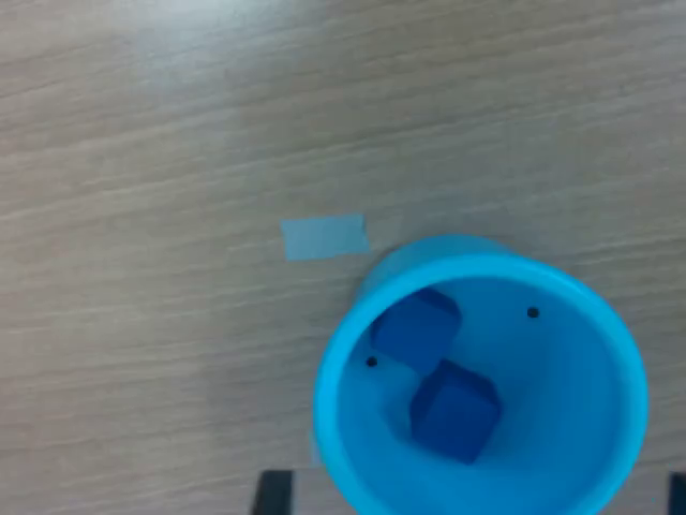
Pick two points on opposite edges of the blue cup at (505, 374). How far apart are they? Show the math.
Actual size ≈ 9.6 cm
Opposite edges: (318, 374), (644, 374)
Size in the image = 644 - 318 = 326 px
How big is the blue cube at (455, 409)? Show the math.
Actual size ≈ 3.5 cm
Opposite edges: (435, 451), (473, 373)
Size in the image = √((473 - 435)² + (451 - 373)²) = 87 px
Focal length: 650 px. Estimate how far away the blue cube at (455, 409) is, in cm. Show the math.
Depth = focal length · actual size / size in the image = 650 · 3.5 / 87 = 26.1 cm
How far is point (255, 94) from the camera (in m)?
0.250
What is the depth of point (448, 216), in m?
0.259
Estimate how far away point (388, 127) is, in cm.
25.1
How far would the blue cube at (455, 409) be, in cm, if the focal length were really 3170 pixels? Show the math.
Depth = focal length · actual size / size in the image = 3170 · 3.5 / 87 = 127.5 cm
